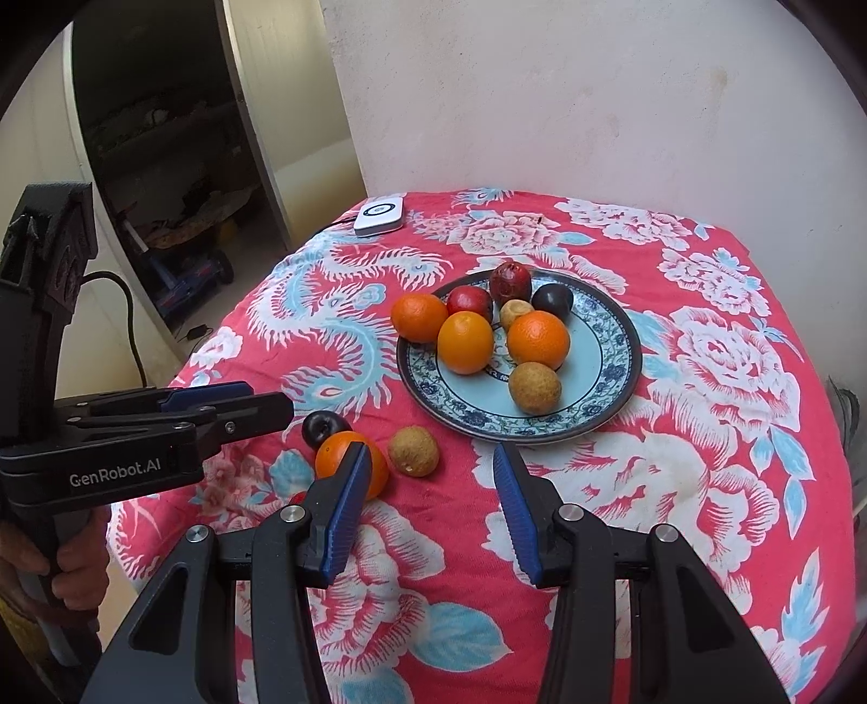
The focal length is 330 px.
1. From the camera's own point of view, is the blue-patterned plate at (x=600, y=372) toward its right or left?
right
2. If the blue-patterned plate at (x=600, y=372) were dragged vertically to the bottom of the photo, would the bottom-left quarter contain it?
no
